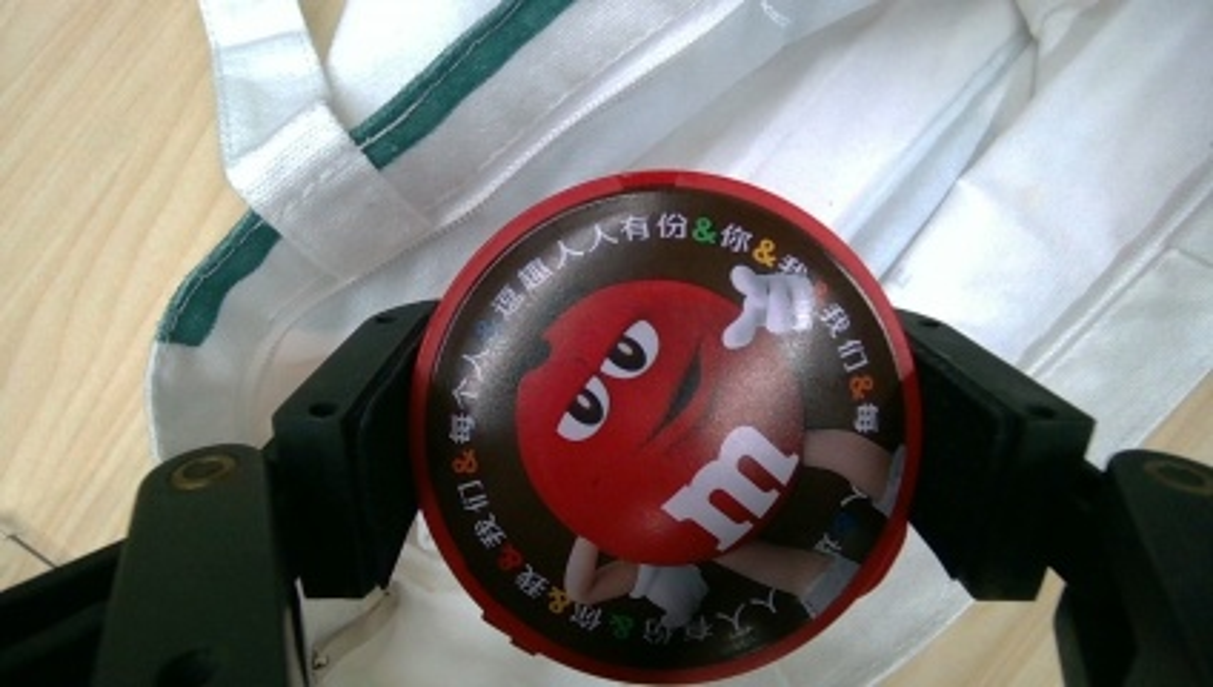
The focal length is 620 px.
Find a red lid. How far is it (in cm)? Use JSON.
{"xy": [668, 393], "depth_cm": 7.9}
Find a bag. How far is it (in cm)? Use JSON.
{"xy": [982, 130], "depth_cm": 19.1}
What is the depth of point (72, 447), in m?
0.204
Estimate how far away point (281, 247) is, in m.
0.129
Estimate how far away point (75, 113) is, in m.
0.207
